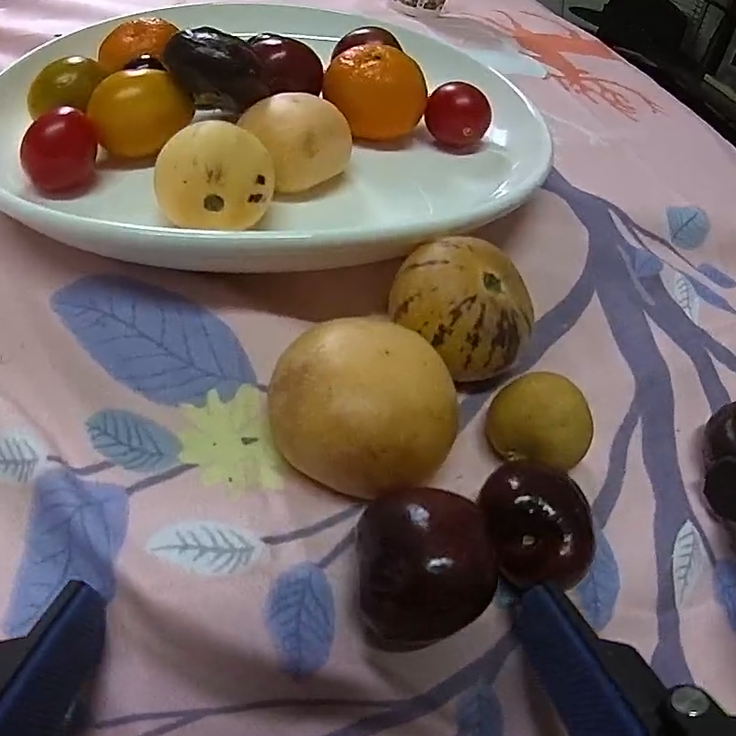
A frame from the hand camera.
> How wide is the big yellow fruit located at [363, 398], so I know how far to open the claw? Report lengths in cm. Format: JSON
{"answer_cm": 4.2}
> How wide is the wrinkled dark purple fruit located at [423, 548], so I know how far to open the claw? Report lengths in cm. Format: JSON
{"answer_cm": 2.8}
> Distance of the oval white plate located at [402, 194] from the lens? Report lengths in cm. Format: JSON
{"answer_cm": 20.0}
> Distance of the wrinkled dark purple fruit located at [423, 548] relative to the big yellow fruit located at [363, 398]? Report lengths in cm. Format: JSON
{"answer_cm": 3.4}
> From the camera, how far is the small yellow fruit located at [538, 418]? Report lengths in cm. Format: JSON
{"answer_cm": 12.9}
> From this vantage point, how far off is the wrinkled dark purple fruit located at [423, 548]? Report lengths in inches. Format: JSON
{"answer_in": 4.1}
